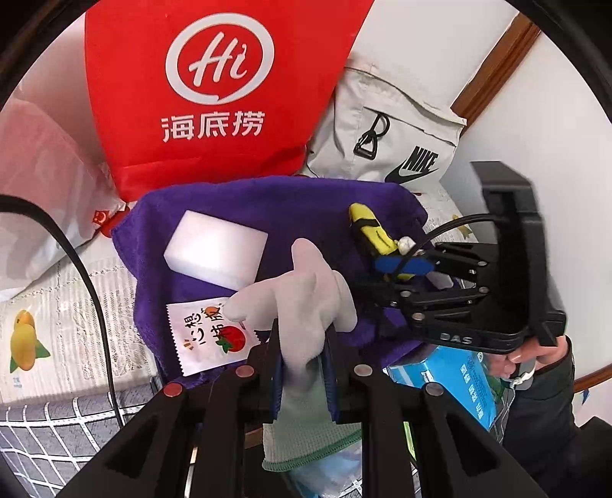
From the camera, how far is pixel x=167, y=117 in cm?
~14.5 centimeters.
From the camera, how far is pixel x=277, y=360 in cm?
~8.7 centimeters.
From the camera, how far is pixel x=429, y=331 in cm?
~12.9 centimeters.
